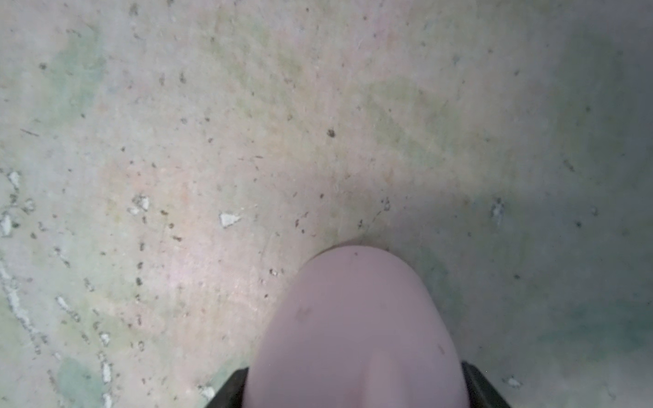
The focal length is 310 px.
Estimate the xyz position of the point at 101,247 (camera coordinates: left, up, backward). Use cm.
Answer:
(8.0, -1.5, -11.7)

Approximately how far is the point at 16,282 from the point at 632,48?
0.222 m

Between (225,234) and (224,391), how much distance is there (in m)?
0.045

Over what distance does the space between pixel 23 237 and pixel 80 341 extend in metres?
0.041

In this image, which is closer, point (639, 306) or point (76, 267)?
point (639, 306)

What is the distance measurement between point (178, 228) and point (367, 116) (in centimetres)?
7.4

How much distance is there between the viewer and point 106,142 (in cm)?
11.2

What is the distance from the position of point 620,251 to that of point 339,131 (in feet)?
0.329

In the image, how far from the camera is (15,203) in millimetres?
118

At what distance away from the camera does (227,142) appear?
0.107 meters

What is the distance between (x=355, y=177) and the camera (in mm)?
104

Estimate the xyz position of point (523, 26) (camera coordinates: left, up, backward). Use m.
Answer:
(-0.061, 0.051, -0.092)

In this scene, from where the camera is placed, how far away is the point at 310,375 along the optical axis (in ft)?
0.237

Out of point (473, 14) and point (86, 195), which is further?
point (86, 195)

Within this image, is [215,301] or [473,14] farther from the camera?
[215,301]

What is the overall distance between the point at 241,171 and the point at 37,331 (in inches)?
3.82

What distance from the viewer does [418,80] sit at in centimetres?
9.7

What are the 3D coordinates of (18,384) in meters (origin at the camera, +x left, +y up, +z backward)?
(0.117, -0.064, -0.128)

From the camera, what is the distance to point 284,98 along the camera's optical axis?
10.3 cm

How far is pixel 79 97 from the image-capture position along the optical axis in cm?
11.1

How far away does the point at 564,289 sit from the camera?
10.0cm
